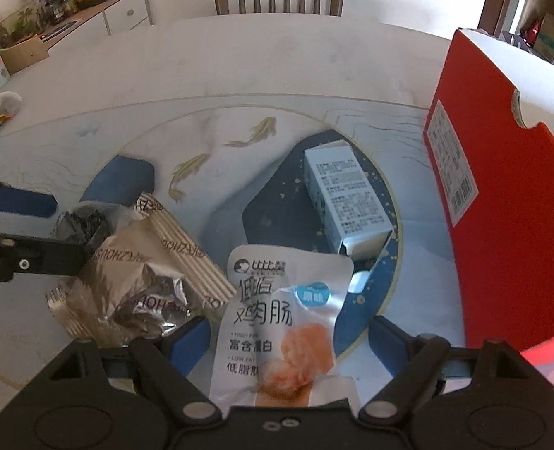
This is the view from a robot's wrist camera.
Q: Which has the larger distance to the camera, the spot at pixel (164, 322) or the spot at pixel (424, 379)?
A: The spot at pixel (164, 322)
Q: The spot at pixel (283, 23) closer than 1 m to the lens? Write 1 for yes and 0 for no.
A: 1
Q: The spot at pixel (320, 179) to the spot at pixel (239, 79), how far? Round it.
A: 0.19 m
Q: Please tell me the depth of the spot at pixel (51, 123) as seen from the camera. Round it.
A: 0.30 m
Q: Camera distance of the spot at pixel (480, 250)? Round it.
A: 0.14 m
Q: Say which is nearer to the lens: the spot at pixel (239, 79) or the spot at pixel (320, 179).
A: The spot at pixel (320, 179)
